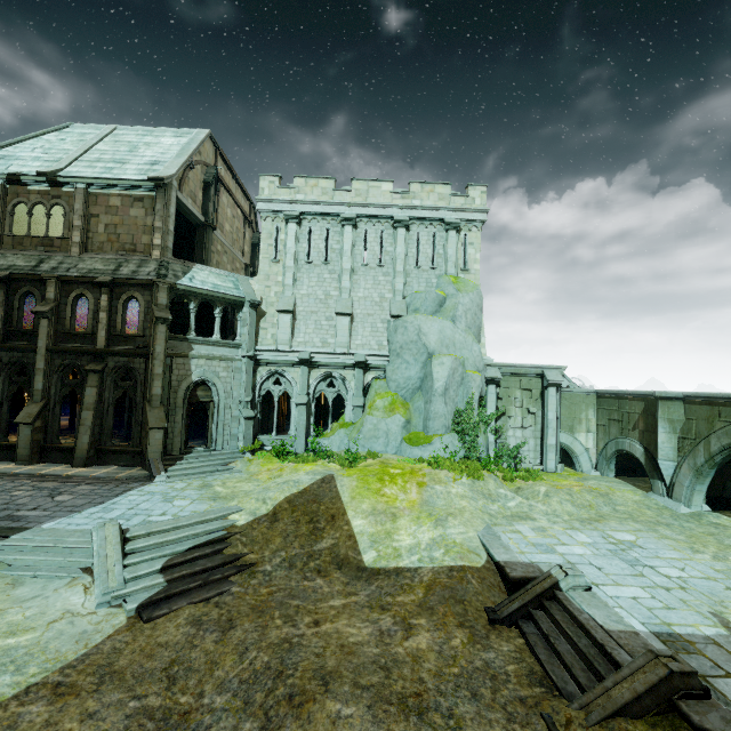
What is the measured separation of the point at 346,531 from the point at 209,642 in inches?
201

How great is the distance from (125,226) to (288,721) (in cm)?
2206

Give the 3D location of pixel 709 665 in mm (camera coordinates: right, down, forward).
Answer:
(6179, 5380, 6559)

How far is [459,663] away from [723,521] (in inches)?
540

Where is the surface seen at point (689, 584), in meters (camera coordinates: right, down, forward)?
(8.32, 5.62, 9.39)

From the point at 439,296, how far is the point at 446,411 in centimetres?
673

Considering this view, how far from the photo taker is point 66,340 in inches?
708

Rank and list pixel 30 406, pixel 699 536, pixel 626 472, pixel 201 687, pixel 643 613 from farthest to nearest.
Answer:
pixel 626 472 → pixel 30 406 → pixel 699 536 → pixel 643 613 → pixel 201 687

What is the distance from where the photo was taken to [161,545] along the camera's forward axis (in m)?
10.7

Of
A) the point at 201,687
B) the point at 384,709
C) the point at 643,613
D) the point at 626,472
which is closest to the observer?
the point at 384,709

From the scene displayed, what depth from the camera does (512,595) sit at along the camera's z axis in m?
9.26

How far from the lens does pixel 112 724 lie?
20.3ft

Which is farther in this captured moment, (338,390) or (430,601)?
(338,390)

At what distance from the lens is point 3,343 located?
17.8 metres

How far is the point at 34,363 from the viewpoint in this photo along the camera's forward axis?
58.0 ft

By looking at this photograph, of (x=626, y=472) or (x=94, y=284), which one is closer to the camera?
(x=94, y=284)

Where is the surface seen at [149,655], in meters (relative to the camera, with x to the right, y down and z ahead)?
(-4.52, 6.05, 7.64)

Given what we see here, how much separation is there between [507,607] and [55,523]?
1337 centimetres

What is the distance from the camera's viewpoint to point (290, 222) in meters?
22.0

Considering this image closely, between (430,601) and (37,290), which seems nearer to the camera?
(430,601)

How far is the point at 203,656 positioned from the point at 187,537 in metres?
4.12

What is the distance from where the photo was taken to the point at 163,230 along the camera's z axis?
19.3 meters

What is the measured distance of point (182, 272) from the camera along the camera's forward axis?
1934 cm
